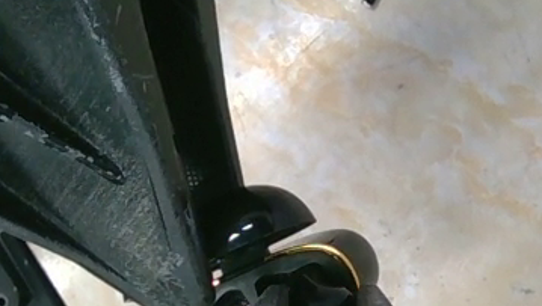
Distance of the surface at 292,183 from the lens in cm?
Close to 36 cm.
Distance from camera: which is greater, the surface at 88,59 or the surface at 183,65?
It's the surface at 183,65.
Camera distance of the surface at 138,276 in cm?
It's about 14 cm away.
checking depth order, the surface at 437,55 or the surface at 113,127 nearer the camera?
Closer: the surface at 113,127
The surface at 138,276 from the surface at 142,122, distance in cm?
Around 4 cm, point to point.
